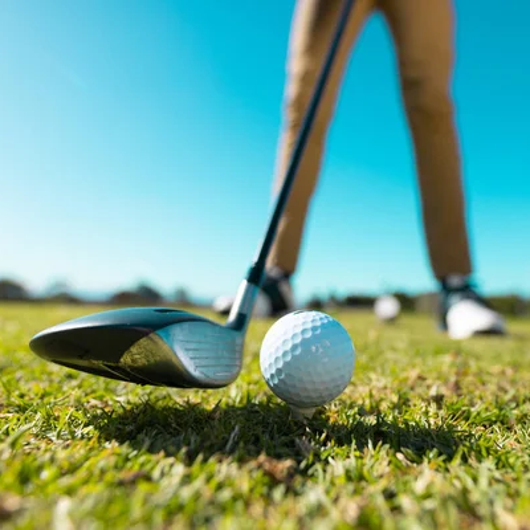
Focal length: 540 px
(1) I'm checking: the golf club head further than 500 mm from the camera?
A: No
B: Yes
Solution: A: No
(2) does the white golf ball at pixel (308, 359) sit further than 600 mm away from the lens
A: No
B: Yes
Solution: A: No
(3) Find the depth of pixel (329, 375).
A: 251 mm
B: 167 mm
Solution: A: 251 mm
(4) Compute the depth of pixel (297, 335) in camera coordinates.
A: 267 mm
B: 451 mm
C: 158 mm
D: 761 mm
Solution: A: 267 mm
